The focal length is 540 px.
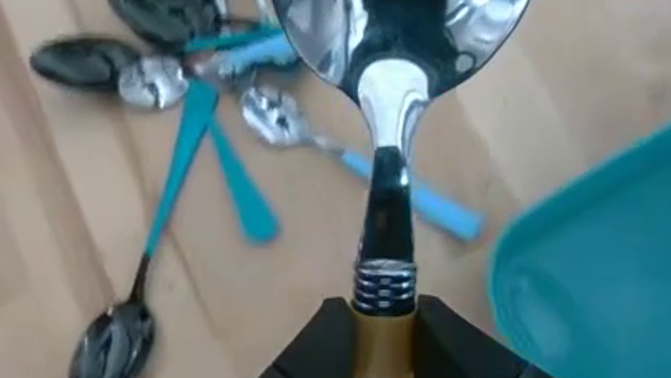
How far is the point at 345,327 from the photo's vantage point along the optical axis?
0.088m

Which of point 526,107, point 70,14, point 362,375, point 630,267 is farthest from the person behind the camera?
point 70,14

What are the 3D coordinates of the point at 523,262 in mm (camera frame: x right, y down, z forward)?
(104, 41, 297)

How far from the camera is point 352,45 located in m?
0.099

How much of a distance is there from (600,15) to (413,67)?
0.280m

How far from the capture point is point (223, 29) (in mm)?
339

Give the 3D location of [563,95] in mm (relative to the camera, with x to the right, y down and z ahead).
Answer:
(132, -53, 319)

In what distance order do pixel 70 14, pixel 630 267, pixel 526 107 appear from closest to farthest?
pixel 630 267, pixel 526 107, pixel 70 14

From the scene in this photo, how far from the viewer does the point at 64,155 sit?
34.1 centimetres

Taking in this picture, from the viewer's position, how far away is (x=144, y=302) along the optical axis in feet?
1.034

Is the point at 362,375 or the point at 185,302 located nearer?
the point at 362,375

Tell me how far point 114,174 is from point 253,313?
0.409 ft

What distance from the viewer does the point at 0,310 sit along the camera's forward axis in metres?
0.323

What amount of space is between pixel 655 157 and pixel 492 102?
9.1 cm

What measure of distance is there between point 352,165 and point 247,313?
105mm

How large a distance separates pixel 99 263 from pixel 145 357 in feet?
0.220

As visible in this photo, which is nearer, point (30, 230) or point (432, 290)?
point (432, 290)

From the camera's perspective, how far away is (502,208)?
308 millimetres

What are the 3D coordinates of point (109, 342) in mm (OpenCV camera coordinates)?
(-126, 86, 293)

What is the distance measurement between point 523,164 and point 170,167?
20.9 cm

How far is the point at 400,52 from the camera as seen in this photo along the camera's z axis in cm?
9.9

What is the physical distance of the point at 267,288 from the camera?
0.311 metres

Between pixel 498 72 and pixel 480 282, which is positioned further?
pixel 498 72
